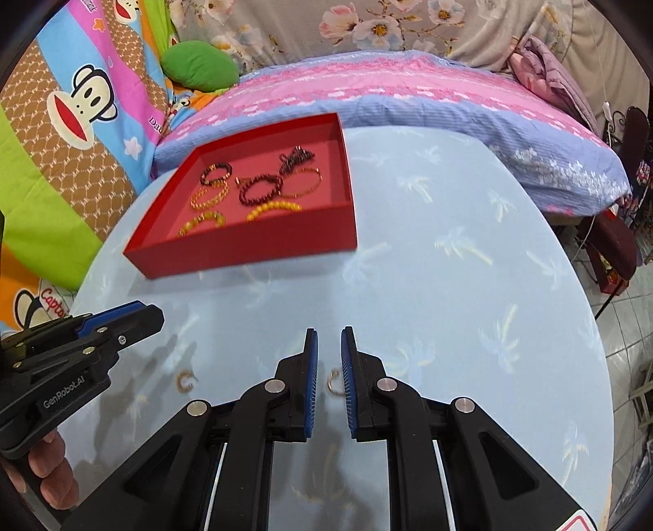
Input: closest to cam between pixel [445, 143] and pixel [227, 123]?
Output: pixel [445, 143]
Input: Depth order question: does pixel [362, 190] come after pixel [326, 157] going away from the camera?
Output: nope
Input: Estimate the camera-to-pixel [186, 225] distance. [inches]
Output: around 10.9 inches
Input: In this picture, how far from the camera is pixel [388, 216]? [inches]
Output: around 9.3 inches
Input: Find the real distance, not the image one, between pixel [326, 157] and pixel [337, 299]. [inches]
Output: around 8.9 inches
